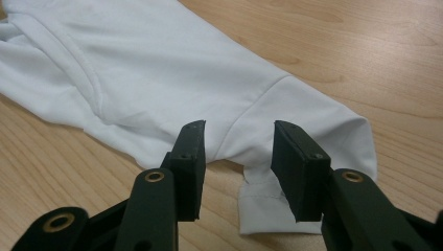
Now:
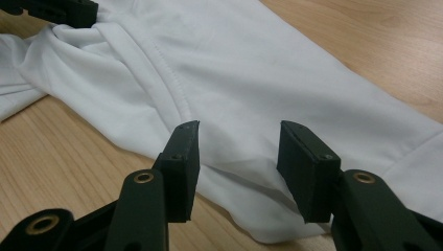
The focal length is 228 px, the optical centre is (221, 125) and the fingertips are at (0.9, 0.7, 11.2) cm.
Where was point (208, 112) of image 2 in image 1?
[115, 83]
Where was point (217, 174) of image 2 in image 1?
[123, 129]
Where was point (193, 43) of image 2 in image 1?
[100, 27]
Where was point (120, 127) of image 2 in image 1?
[46, 104]
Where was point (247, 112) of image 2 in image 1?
[151, 83]
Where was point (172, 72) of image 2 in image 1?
[83, 53]
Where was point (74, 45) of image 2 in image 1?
[1, 39]
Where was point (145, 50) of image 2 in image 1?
[59, 38]
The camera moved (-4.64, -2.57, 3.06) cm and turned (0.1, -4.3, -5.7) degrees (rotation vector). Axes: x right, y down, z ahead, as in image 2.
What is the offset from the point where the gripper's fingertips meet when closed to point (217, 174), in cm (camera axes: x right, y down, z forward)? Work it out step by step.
Same point in image 1: (123, 129)
Lens distortion: small
Without the rotation = (123, 129) rotated by (-0.1, 4.3, 5.7) degrees = (143, 121)
Parallax in x = 143 - 217 = -74 px
Pixels from centre = 143 - 221 = -78 px
Depth = (focal length * move right - pixels from centre * move ahead) / parallax = (228 * (-4.64) - (-78) * 3.06) / (-74) = (-1057.92 - (-238.68)) / (-74) = -819.24 / (-74) = 11.1 cm
Right of the camera = (x - centre x) * depth / focal length = (217 - 221) * 11.1 / 228 = -0.2 cm
Down from the camera = (y - centre y) * depth / focal length = (174 - 125) * 11.1 / 228 = 2.4 cm
Offset = (right, down, depth) - fingertips = (-0.2, 2.4, 11.1) - (0.9, 0.7, 11.2) = (-1.1, 1.7, -0.1) cm
Between the fingers? maybe
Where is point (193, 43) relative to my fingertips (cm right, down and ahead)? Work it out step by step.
Same point in image 1: (100, 27)
Lens distortion: small
Without the rotation = (100, 27) rotated by (-0.1, 4.3, 5.7) degrees = (131, 21)
Parallax in x = 131 - 193 = -62 px
Pixels from centre = 131 - 221 = -90 px
Depth = (focal length * move right - pixels from centre * move ahead) / parallax = (228 * (-4.64) - (-90) * 3.06) / (-62) = (-1057.92 - (-275.4)) / (-62) = -782.52 / (-62) = 12.6 cm
Right of the camera = (x - centre x) * depth / focal length = (193 - 221) * 12.6 / 228 = -1.5 cm
Down from the camera = (y - centre y) * depth / focal length = (43 - 125) * 12.6 / 228 = -4.5 cm
Offset = (right, down, depth) - fingertips = (-1.5, -4.5, 12.6) - (0.9, 0.7, 11.2) = (-2.4, -5.2, 1.4) cm
Between the fingers? no
